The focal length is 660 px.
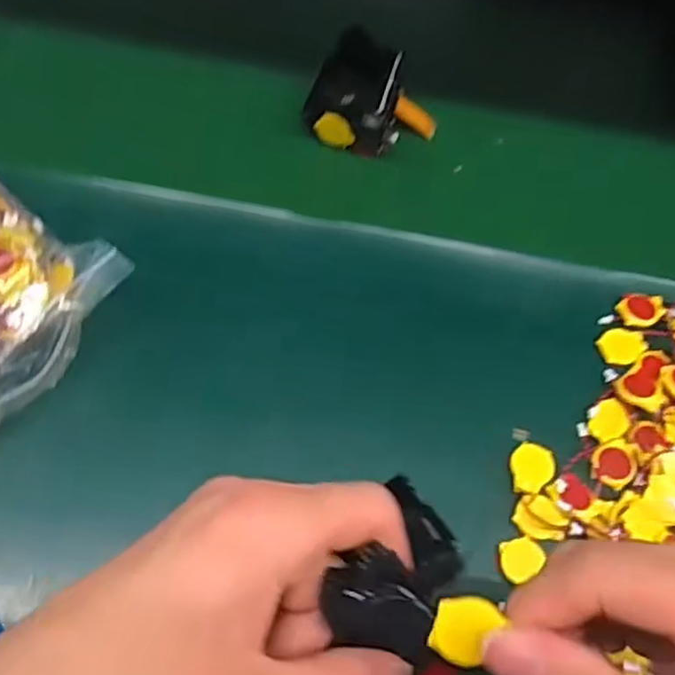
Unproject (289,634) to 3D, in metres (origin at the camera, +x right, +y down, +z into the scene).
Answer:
(-0.015, 0.093, 0.206)

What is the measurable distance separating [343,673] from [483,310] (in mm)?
216

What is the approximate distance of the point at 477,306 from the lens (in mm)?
360

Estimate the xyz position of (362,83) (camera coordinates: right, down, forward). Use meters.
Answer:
(0.015, -0.155, 0.402)

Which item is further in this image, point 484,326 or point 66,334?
point 484,326

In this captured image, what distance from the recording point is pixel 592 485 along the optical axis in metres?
0.309

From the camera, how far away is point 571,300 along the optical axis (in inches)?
14.13

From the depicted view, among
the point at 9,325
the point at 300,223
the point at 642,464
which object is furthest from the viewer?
the point at 300,223

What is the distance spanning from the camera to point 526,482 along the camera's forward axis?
11.98 inches

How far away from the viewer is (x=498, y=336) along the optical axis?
0.356m

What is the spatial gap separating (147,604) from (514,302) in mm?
255

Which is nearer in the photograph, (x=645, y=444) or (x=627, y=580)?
(x=627, y=580)

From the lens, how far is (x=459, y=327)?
35.8 centimetres

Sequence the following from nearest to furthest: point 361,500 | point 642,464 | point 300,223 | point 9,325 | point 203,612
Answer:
point 203,612
point 361,500
point 9,325
point 642,464
point 300,223

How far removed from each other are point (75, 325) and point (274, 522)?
0.523 ft

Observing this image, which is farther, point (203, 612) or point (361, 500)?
point (361, 500)

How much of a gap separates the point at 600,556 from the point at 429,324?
19.3 cm

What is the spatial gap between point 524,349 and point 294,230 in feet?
0.453

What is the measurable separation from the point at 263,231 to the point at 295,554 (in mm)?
199

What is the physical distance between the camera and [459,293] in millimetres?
360

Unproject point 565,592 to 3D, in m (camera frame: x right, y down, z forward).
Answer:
(0.063, 0.070, 0.182)

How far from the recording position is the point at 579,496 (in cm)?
30.2

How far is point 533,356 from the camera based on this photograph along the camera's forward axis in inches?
13.83
